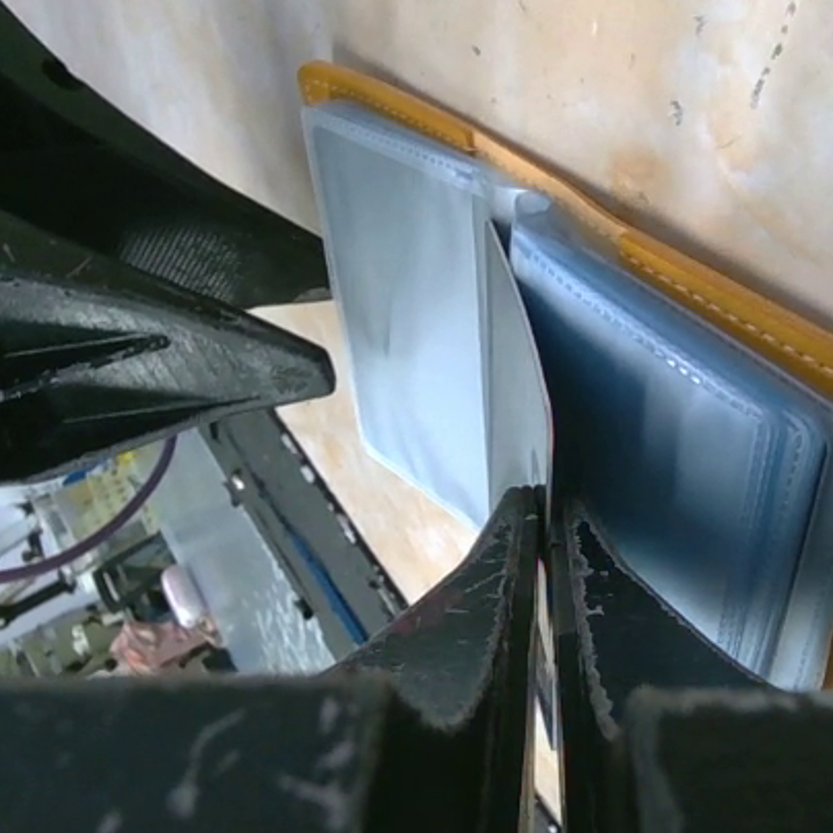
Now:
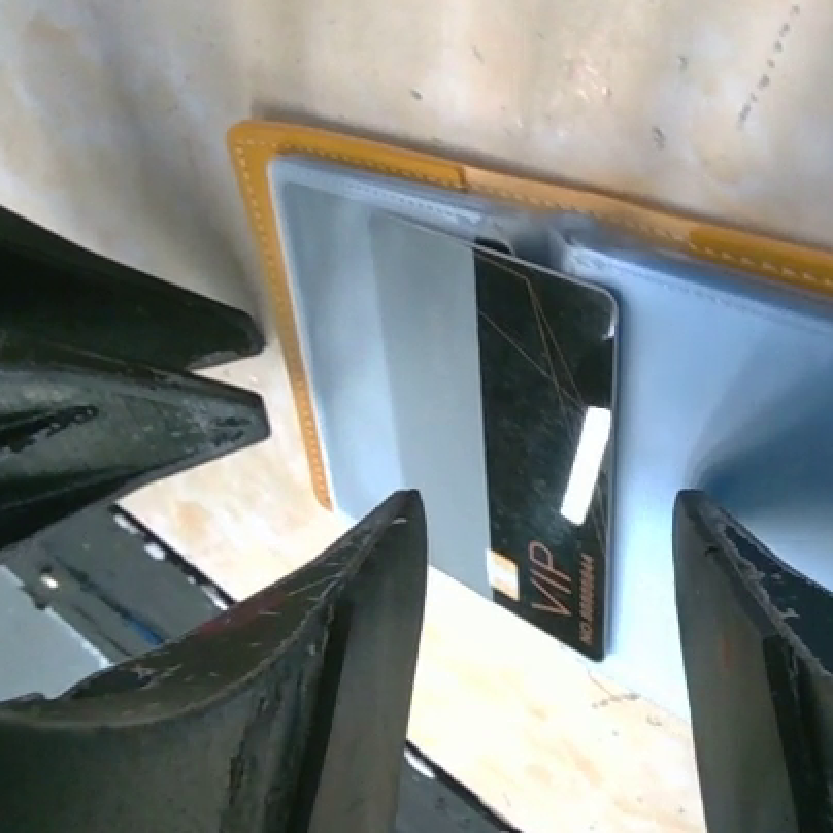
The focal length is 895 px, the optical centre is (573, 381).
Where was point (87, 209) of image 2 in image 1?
[257, 146]
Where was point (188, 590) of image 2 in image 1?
[329, 517]
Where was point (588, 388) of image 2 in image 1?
moved
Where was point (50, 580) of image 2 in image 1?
[238, 482]
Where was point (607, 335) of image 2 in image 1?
moved
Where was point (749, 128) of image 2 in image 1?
[761, 107]
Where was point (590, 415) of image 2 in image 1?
moved
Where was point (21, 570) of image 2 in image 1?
[224, 467]
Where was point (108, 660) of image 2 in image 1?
[276, 565]
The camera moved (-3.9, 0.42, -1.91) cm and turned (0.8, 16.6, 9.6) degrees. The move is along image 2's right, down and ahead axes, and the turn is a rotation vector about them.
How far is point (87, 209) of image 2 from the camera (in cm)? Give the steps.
Same point in image 1: (257, 146)
Lens distortion: small
Corrected for the turn = (257, 146) rotated by (-0.8, -16.6, -9.6) degrees = (-118, 210)
Parallax in x = -118 - 87 = -205 px
Pixels from centre = -118 - 573 = -691 px
Depth = (focal length * move right - pixels from centre * move ahead) / parallax = (895 * (-3.9) - (-691) * (-1.91)) / (-205) = (-3490.5 - 1319.81) / (-205) = -4810.31 / (-205) = 23.5 cm
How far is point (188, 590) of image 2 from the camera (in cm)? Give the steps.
Same point in image 1: (329, 517)
Lens distortion: small
Corrected for the turn = (329, 517) rotated by (-0.8, -16.6, -9.6) degrees = (50, 616)
Parallax in x = 50 - 188 = -138 px
Pixels from centre = 50 - 573 = -523 px
Depth = (focal length * move right - pixels from centre * move ahead) / parallax = (895 * (-3.9) - (-523) * (-1.91)) / (-138) = (-3490.5 - 998.93) / (-138) = -4489.43 / (-138) = 32.5 cm
